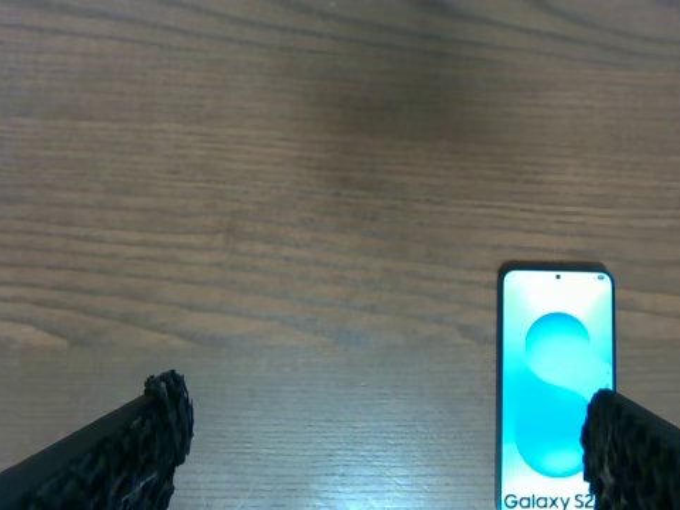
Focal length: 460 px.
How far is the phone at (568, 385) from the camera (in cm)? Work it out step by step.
Real size ≈ 7.6 cm
Opposite edges: (498, 385), (616, 386)
Apparent size = √((616 − 498)² + (386 − 385)²) = 118 px
Depth = focal length × real size / apparent size = 460 × 7.6 / 118 = 29.6 cm
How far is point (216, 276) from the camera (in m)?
0.287
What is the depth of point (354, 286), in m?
0.292
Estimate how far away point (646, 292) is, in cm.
30.5
